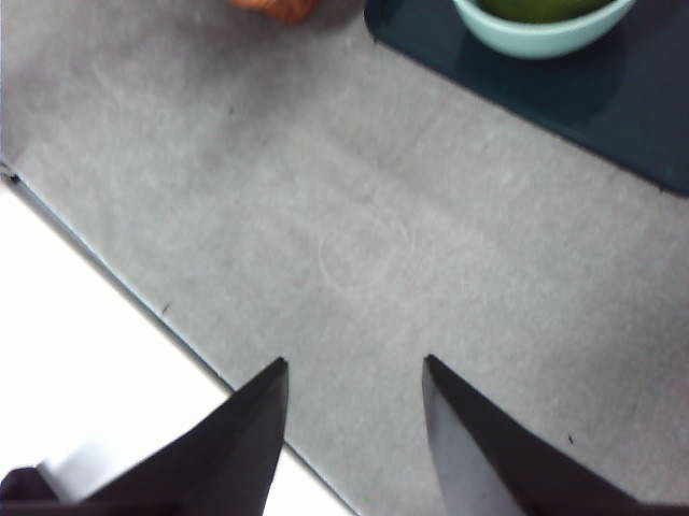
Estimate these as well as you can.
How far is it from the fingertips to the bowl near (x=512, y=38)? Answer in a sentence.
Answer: From the end effector fingertips to the bowl it is 23.7 centimeters.
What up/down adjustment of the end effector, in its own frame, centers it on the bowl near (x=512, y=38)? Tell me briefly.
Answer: The gripper should go 8.8 centimeters up.
